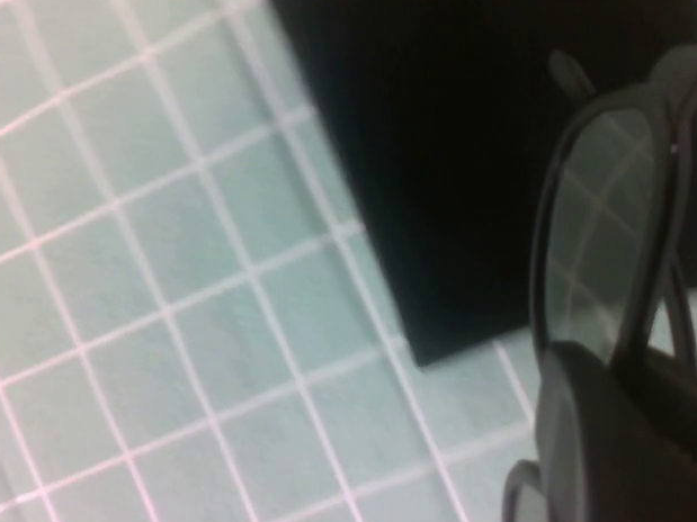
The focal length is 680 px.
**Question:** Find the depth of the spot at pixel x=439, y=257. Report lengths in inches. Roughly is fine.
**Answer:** 9in

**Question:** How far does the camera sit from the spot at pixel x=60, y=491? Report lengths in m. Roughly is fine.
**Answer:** 0.29m

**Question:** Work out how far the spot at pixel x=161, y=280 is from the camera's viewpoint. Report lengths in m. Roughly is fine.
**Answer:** 0.29m

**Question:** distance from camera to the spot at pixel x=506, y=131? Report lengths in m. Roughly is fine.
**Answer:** 0.24m

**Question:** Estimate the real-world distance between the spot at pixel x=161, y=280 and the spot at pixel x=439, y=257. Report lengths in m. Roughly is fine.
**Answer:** 0.12m

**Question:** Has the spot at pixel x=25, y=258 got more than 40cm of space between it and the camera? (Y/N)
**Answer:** N

